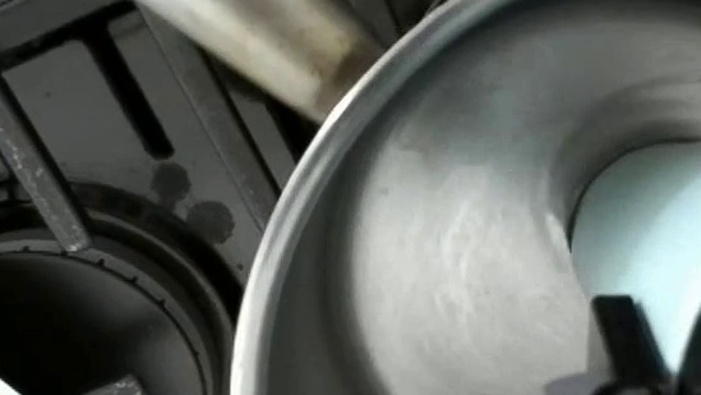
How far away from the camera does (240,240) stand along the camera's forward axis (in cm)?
29.5

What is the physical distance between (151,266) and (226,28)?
0.140m

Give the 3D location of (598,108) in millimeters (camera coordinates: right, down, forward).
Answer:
(69, -25, 256)

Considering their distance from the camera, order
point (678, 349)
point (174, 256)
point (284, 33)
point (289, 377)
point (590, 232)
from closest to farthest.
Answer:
point (678, 349) → point (284, 33) → point (289, 377) → point (590, 232) → point (174, 256)

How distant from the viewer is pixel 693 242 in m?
0.152

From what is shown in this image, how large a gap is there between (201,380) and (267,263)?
0.147m

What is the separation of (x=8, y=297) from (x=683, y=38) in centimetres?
21.0

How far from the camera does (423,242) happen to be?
264 millimetres

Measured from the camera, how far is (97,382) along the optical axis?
0.302m

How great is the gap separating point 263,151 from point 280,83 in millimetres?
97

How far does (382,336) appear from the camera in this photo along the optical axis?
0.874 ft

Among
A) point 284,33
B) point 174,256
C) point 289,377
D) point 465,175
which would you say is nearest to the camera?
point 284,33

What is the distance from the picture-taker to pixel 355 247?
257 mm

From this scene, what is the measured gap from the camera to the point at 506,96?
9.98 inches

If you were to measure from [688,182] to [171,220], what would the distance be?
16.3 centimetres

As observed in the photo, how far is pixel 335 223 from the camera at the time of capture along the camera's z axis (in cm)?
24.6

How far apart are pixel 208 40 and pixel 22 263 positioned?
0.485 ft

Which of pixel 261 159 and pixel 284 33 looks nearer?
pixel 284 33

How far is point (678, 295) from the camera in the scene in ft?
0.475

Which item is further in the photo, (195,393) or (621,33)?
(195,393)

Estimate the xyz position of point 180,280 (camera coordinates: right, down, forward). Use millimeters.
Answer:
(-52, 26, 299)

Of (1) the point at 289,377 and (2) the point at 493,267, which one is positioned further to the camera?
(2) the point at 493,267

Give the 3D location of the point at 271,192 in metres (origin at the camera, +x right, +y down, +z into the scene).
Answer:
(-0.022, -0.001, 0.269)
